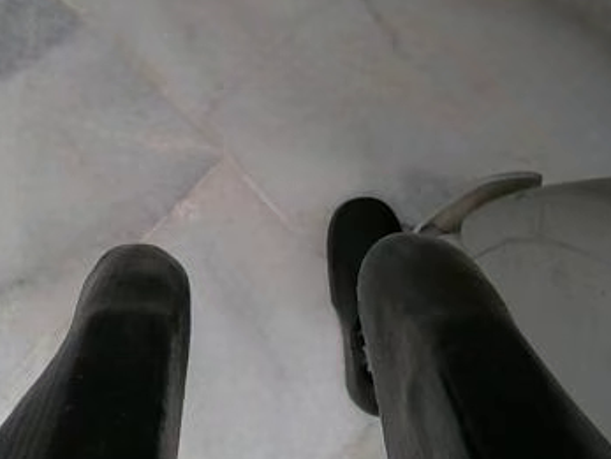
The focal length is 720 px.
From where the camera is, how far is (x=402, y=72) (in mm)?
632

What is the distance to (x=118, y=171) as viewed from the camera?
623 millimetres

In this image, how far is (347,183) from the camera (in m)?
0.635

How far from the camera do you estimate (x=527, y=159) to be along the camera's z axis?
2.109 feet

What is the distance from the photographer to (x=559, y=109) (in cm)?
64.2

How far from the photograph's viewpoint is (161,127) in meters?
0.623

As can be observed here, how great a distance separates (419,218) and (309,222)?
3.81 inches

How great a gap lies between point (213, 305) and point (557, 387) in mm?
576

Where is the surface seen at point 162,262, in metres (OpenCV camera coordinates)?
(-0.019, 0.004, 0.093)

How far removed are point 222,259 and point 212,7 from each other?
0.221 m

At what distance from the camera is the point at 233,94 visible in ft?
2.051

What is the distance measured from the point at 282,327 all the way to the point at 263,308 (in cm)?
2.4

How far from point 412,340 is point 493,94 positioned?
1.946ft

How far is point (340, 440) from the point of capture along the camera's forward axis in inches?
25.57

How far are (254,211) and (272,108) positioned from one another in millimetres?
92

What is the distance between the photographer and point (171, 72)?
621 millimetres

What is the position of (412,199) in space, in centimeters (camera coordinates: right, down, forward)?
(9.2, -2.7, 63.9)

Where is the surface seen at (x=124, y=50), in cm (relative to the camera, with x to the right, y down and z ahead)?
(-16.0, -15.9, 61.9)
